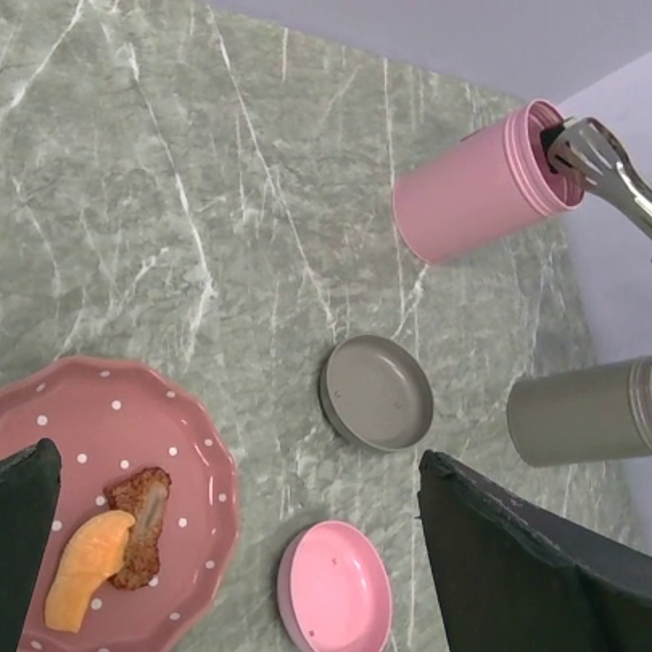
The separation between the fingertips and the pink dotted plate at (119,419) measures 29 centimeters.
